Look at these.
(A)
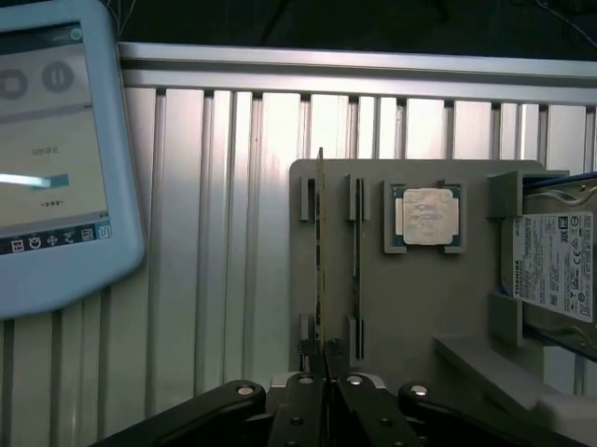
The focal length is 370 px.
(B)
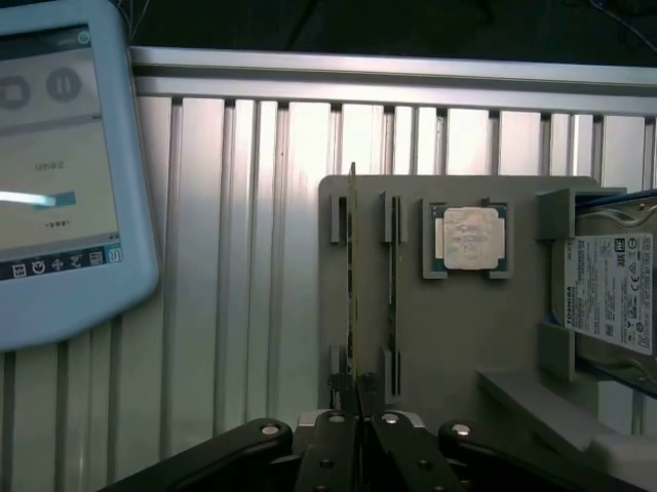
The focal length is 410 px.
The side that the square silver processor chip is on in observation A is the right.
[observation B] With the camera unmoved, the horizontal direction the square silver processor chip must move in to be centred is left.
